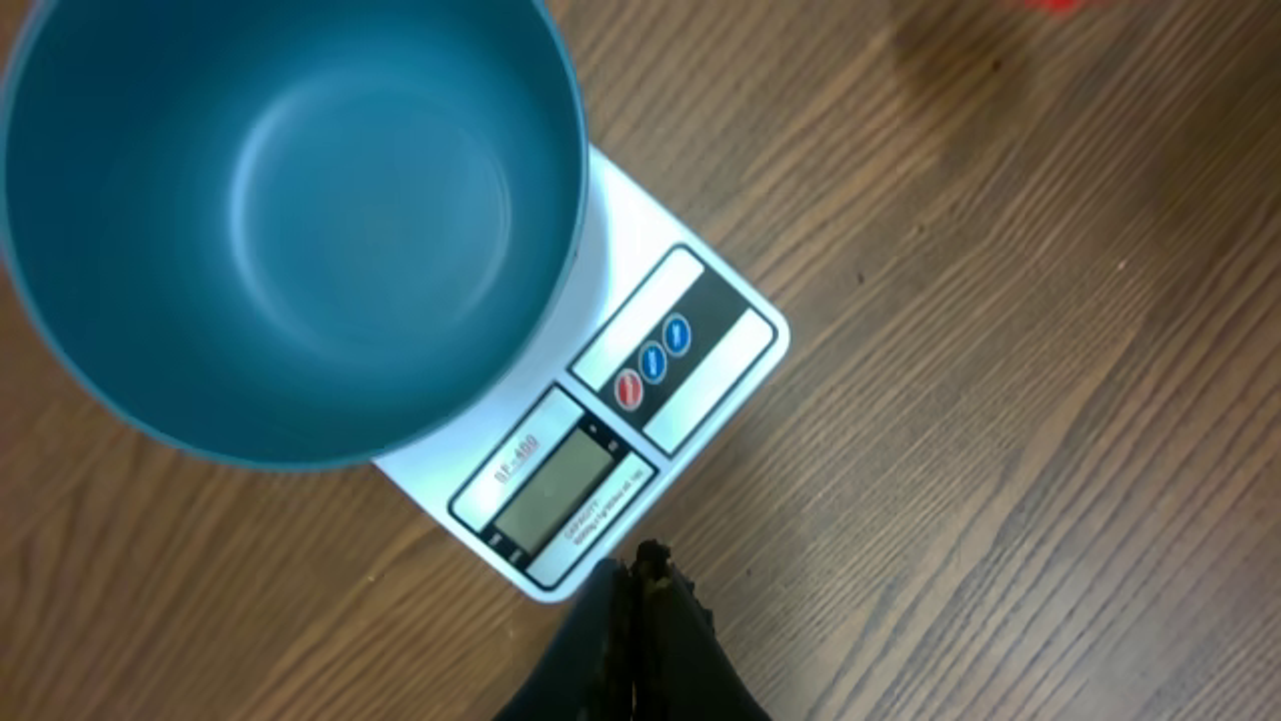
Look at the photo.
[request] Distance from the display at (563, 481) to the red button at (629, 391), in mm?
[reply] 45
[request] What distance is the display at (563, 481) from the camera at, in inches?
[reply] 10.3
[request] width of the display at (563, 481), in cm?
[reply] 2.1
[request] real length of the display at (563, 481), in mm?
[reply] 52
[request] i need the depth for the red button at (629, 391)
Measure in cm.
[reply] 26.0
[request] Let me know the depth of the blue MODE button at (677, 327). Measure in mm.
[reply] 259
